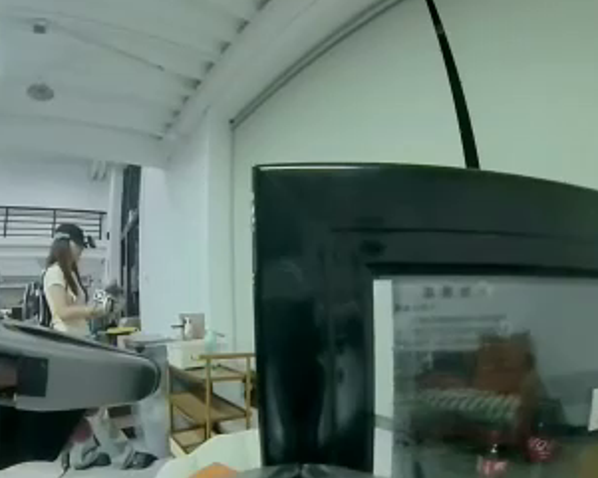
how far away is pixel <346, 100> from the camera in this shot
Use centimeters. Looks like 157 cm.
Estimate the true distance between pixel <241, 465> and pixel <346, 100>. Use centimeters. Somewhere around 182 cm.
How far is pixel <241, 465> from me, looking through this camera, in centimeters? I'd say 100 cm.
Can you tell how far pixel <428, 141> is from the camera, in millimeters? 1202 mm or so.
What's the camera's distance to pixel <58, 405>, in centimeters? I'd estimate 11 cm.
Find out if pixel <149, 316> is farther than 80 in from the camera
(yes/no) yes
